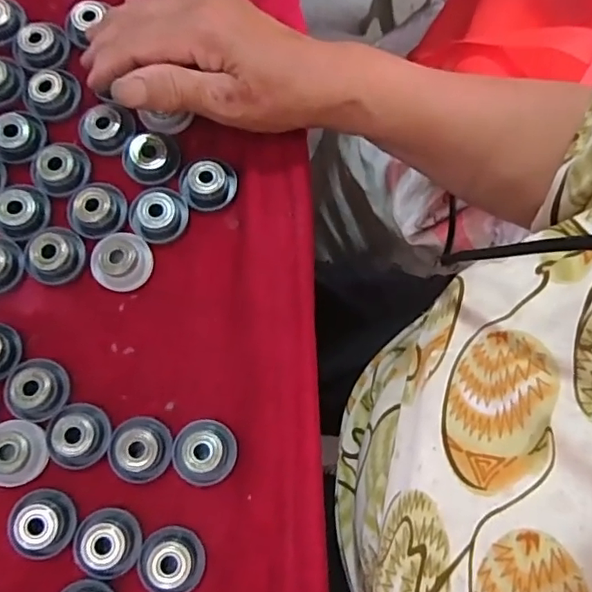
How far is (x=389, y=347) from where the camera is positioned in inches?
17.68

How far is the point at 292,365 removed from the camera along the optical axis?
0.976ft

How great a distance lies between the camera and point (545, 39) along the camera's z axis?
42.0 cm

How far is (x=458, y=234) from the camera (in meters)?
0.585

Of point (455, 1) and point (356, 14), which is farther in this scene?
point (356, 14)

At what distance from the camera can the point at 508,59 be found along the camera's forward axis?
0.451 m

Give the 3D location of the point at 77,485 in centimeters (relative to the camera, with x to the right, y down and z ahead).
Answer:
(-11.5, 10.0, 28.4)

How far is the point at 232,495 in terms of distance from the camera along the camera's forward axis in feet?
0.922

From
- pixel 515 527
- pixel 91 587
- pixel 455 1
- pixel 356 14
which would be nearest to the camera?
pixel 515 527

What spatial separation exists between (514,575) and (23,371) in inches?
10.00

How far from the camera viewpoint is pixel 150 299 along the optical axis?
12.21 inches

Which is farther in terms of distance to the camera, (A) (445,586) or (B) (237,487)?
(B) (237,487)

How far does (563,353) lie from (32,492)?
270mm

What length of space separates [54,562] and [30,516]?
0.029m

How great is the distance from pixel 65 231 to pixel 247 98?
130 millimetres

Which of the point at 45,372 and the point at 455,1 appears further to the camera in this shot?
the point at 455,1

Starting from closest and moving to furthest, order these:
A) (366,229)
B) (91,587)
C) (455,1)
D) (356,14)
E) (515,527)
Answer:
(515,527) → (91,587) → (455,1) → (366,229) → (356,14)

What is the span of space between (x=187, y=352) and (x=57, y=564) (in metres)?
0.127

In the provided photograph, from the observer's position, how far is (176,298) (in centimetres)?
30.9

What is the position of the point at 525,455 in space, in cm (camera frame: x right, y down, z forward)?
(9.5, 6.6, 21.4)

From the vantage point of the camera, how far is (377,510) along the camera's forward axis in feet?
0.979

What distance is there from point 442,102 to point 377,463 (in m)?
0.218

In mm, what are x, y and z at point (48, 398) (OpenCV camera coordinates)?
(-133, 55, 291)
